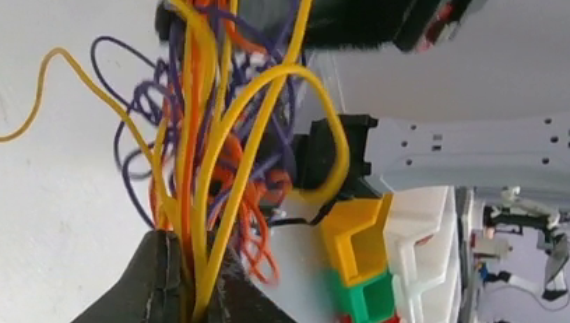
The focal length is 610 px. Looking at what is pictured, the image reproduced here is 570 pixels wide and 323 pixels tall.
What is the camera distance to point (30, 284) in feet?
1.213

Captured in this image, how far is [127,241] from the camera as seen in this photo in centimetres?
46.5

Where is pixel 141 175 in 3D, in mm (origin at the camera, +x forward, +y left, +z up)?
(468, 113, -11)

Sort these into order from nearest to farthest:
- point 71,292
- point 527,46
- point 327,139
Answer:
point 71,292
point 327,139
point 527,46

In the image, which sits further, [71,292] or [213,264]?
[71,292]

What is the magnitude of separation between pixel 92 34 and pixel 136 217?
148 mm

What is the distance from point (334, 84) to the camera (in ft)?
3.062

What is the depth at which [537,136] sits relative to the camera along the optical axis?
0.527m

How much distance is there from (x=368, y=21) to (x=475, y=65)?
0.695 m

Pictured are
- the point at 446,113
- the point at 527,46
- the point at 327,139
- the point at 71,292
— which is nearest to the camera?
the point at 71,292

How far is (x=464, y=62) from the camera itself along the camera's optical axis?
867 millimetres

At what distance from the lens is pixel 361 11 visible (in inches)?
8.43

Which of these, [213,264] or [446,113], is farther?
[446,113]

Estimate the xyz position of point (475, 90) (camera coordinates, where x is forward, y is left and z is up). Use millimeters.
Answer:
(890, -262, 99)

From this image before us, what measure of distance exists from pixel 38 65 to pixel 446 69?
64.2cm

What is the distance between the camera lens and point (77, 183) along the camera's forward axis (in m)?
0.408

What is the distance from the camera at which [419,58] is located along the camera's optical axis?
0.884 meters

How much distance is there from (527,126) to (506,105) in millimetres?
375

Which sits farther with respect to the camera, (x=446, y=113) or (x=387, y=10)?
(x=446, y=113)

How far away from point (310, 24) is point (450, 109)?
29.47 inches

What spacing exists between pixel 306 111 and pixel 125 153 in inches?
15.51

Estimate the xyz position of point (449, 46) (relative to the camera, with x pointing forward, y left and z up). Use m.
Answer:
(0.858, -0.218, 0.154)

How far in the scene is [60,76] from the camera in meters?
0.389
